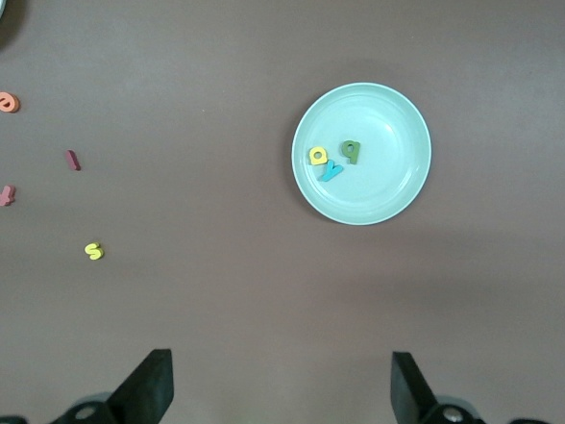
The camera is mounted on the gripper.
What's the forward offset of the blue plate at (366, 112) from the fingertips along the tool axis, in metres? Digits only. 0.388
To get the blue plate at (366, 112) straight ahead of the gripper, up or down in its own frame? up
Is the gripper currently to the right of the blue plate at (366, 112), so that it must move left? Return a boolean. false
